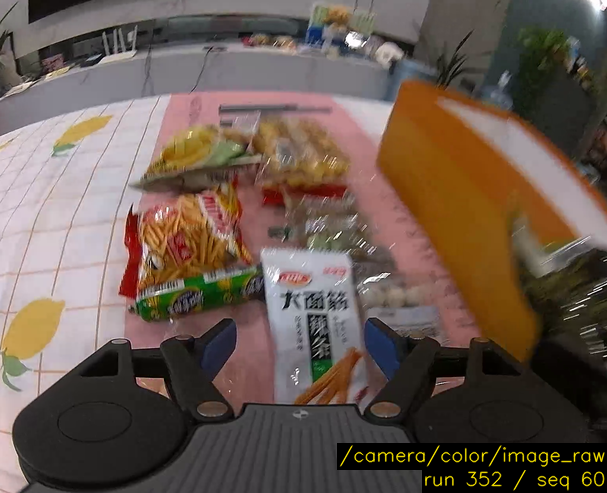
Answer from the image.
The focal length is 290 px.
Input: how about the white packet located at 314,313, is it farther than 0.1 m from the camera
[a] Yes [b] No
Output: a
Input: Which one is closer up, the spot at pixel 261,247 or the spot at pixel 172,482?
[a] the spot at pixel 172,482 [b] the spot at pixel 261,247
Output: a
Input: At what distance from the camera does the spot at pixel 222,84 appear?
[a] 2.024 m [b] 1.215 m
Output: b
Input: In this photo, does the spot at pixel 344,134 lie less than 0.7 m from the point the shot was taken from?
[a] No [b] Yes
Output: b
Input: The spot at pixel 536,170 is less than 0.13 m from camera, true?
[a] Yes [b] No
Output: b
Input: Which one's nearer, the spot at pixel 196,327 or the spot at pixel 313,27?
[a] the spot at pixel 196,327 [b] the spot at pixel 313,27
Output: a
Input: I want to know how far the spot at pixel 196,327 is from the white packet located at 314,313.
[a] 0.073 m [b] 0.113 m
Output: a
